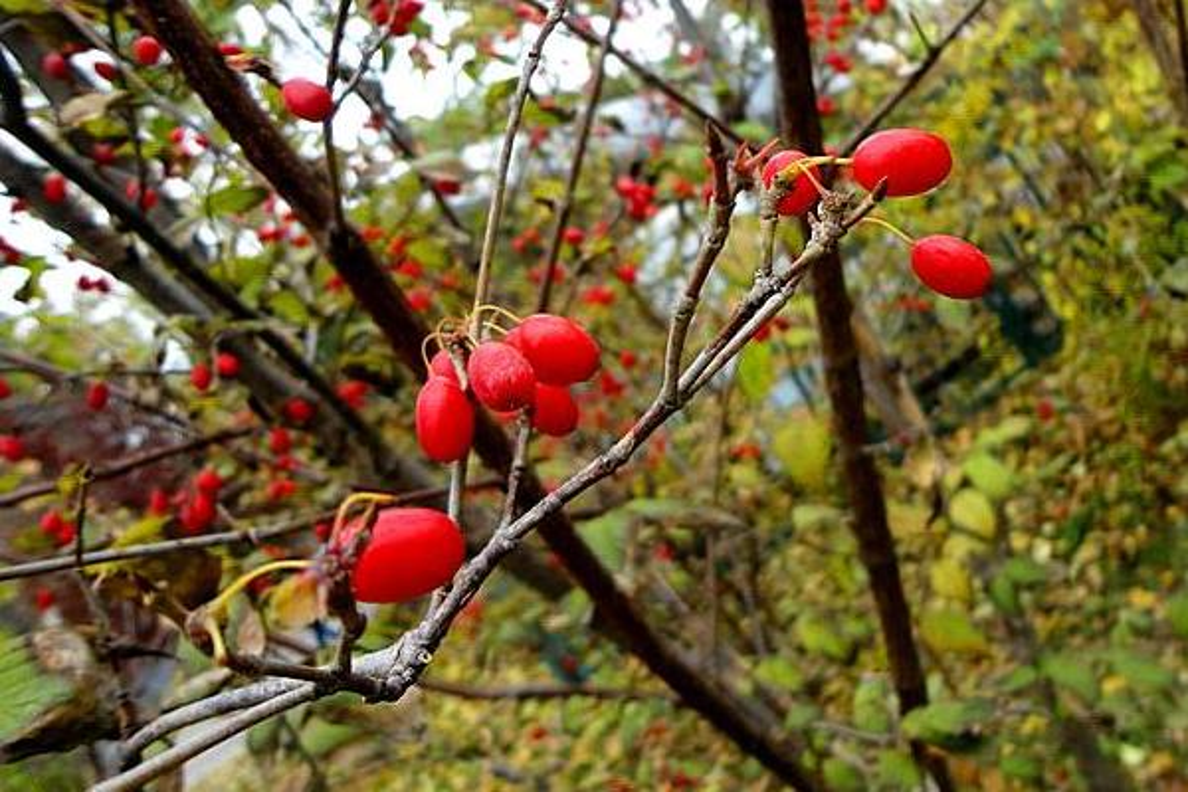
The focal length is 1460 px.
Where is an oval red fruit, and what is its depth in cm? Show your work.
Pixel: (408, 555)
Edge pixels: (355, 589), (456, 525)
Size in pixels = sqrt((456 - 355)^2 + (589 - 525)^2) = 120 px
Actual size: about 1.6 cm
Distance from the camera = focal length * actual size / size in pixels = 1460 * 1.6 / 120 = 19.5 cm
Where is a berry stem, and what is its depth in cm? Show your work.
Pixel: (252, 577)
Edge pixels: (206, 604), (307, 559)
Size in pixels = sqrt((307 - 206)^2 + (604 - 559)^2) = 111 px
Actual size: about 1.3 cm
Distance from the camera = focal length * actual size / size in pixels = 1460 * 1.3 / 111 = 17.1 cm
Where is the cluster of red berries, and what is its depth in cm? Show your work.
Pixel: (899, 181)
Edge pixels: (783, 151), (992, 274)
Size in pixels = sqrt((992 - 783)^2 + (274 - 151)^2) = 243 px
Actual size: about 3.7 cm
Distance from the camera = focal length * actual size / size in pixels = 1460 * 3.7 / 243 = 22.2 cm
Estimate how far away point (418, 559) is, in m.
0.201
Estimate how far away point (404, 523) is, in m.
0.202
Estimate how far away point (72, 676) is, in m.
0.254
